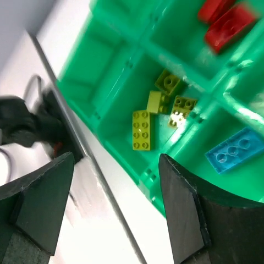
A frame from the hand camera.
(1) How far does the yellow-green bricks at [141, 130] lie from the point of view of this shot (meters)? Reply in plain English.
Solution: The yellow-green bricks at [141, 130] is at a depth of 0.346m.
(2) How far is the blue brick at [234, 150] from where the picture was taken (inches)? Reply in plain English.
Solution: Seen from the camera, the blue brick at [234, 150] lies at a depth of 10.7in.
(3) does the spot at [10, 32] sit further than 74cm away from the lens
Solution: no
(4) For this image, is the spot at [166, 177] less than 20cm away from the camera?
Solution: yes
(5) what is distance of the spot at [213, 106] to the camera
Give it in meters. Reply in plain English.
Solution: Along the camera's viewing axis, the spot at [213, 106] is 0.231m out.
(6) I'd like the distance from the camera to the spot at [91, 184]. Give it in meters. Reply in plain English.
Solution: The camera is separated from the spot at [91, 184] by 0.433m.
